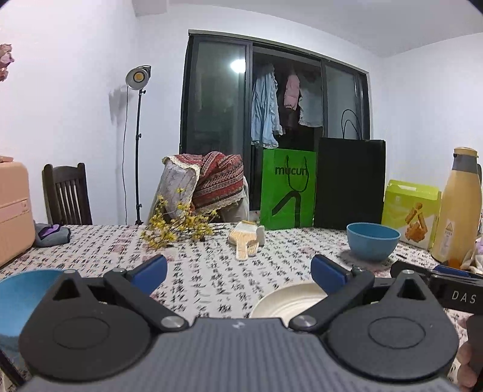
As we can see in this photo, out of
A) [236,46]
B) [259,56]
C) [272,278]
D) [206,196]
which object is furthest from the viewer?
[259,56]

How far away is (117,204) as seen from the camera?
6.068 feet

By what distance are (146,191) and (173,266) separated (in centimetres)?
159.1

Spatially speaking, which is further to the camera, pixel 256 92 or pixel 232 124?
pixel 256 92

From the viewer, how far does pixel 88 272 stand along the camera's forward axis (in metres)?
0.386

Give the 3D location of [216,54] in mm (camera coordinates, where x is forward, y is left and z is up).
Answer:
(2051, 248, 1563)

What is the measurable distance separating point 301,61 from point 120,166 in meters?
2.435

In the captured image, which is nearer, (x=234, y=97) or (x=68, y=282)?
(x=68, y=282)

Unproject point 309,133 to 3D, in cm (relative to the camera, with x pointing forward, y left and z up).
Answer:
(329.3, -108.1, 104.2)

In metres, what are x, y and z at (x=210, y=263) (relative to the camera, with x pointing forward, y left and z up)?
(0.497, 0.068, -0.143)

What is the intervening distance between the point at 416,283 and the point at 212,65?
2503mm

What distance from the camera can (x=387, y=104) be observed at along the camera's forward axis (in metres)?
2.597

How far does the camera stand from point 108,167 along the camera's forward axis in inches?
66.06

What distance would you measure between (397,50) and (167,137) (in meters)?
3.375

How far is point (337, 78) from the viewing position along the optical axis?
8.079 ft

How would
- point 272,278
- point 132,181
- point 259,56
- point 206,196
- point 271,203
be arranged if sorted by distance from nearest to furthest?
point 272,278
point 271,203
point 206,196
point 132,181
point 259,56

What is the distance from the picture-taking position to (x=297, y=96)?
2.792 metres

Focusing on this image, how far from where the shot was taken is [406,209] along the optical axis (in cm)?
59.9

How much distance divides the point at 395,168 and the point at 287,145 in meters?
1.615

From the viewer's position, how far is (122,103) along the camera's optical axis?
1689 millimetres

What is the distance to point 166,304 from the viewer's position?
327mm

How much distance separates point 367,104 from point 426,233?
2.768 meters

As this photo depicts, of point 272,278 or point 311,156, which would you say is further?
point 311,156
